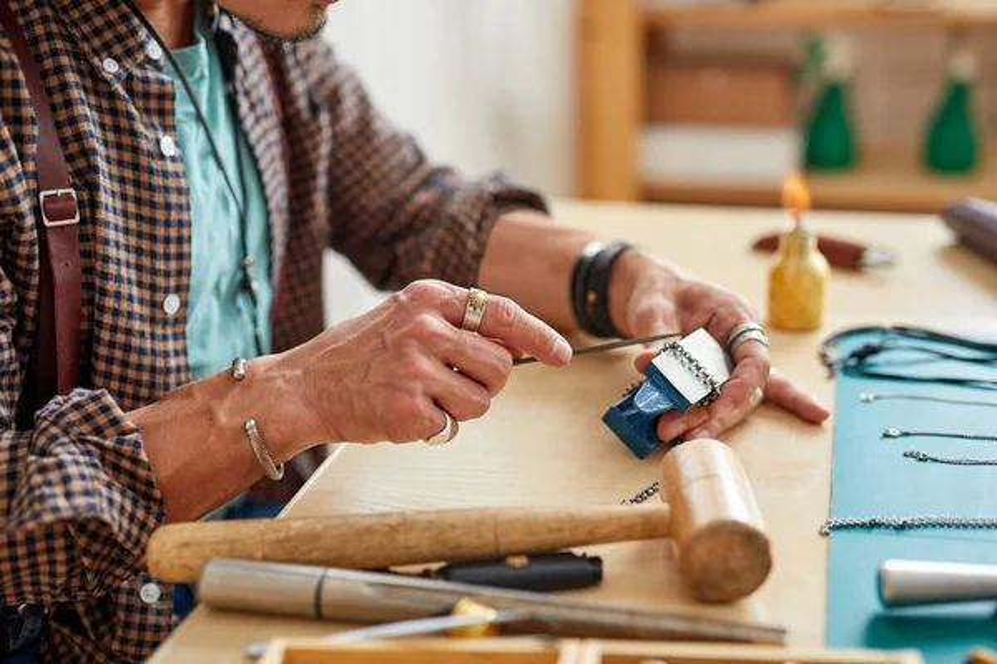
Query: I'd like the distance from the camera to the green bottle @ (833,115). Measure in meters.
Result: 2.27 m
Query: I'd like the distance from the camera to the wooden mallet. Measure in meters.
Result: 0.95 m
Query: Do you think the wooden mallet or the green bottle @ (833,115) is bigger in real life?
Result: the wooden mallet
